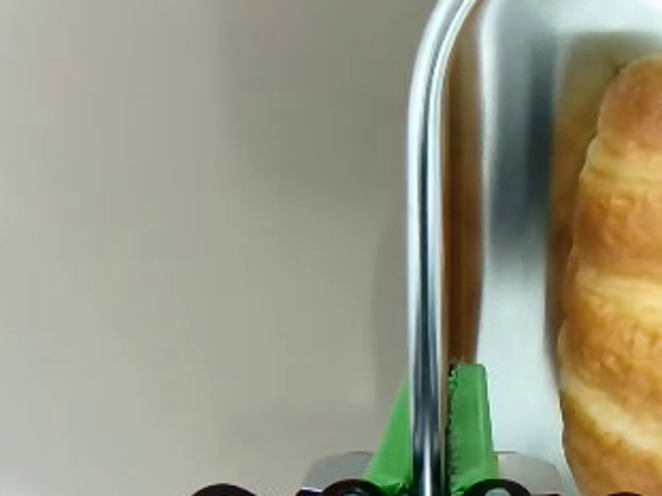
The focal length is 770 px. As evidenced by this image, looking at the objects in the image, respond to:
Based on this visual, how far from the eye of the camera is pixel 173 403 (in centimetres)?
22.9

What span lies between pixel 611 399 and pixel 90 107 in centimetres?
13.7

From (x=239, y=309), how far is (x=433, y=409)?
0.093 metres

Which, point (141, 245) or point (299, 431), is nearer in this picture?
point (141, 245)

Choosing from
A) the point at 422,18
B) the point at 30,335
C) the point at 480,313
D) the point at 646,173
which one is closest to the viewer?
the point at 646,173

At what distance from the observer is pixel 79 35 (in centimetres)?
17.4

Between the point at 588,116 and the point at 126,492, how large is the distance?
195 mm

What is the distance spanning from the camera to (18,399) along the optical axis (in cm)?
23.8

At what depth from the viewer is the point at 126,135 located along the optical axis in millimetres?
186

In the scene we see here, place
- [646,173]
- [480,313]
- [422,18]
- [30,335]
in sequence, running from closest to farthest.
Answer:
[646,173] < [422,18] < [480,313] < [30,335]

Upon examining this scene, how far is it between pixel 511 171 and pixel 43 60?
0.116 meters

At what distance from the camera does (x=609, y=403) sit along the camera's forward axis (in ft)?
0.445

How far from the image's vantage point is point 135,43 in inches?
6.86

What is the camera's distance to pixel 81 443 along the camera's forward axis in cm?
24.5

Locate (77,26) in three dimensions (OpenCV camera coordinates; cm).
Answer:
(-6.2, -5.2, 17.3)

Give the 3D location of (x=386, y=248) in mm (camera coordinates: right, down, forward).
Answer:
(14, 0, 194)

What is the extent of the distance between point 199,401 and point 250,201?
0.232ft

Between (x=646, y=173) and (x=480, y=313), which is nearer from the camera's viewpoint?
(x=646, y=173)

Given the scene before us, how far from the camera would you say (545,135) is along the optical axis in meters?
0.165

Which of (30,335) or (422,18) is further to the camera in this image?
(30,335)

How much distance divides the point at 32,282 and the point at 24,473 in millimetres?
88

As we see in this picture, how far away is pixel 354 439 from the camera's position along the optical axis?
22.8cm

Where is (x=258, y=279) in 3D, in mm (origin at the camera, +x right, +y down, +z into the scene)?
(-19, 8, 203)
